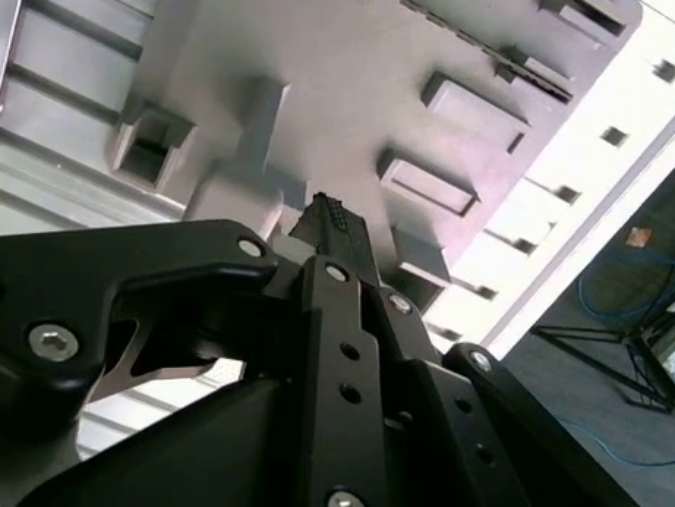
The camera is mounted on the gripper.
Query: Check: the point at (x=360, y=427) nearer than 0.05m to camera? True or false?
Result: False.
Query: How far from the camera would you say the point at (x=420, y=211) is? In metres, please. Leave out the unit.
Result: 0.349
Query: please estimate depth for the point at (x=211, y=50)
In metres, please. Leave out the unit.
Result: 0.298
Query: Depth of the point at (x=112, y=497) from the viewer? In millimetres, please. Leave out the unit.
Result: 60
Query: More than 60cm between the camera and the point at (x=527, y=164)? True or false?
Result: False.
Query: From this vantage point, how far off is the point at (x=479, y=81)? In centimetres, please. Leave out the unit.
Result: 31.1
